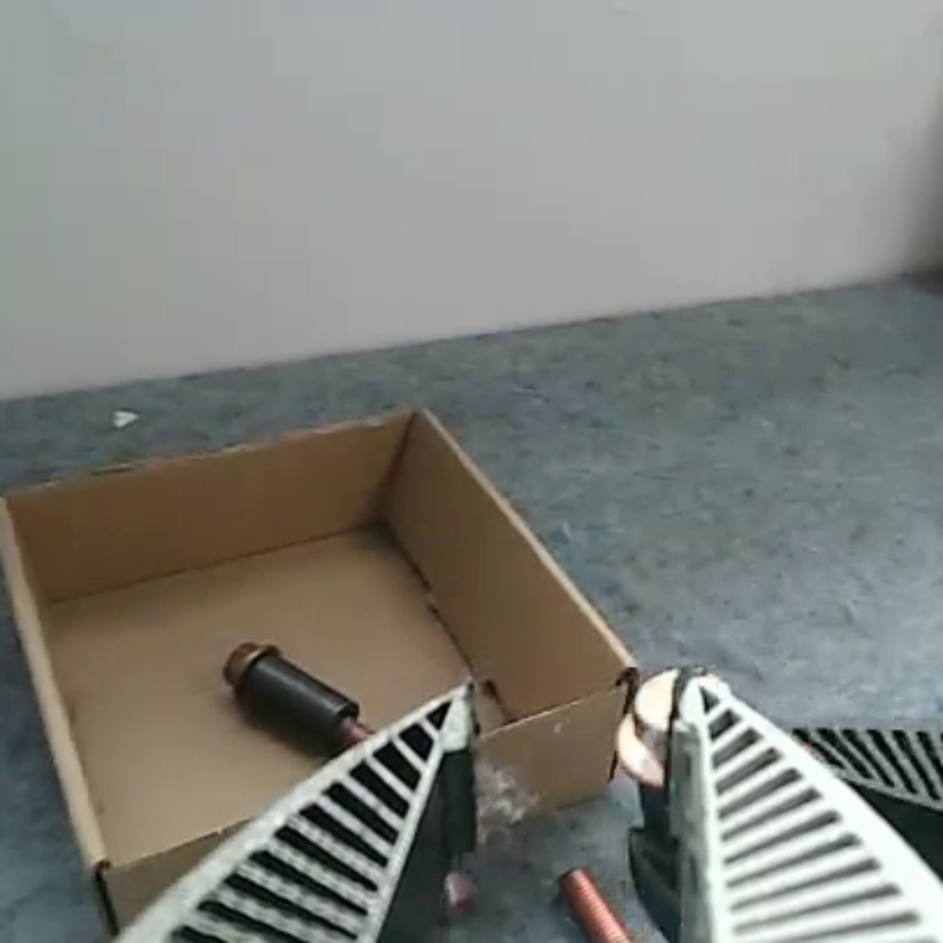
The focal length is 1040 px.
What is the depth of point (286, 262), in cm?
47.9
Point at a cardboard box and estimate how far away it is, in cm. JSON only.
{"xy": [355, 545], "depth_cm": 40.6}
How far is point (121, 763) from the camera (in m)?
0.319
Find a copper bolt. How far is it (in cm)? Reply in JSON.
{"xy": [596, 916], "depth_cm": 29.1}
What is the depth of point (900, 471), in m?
0.486
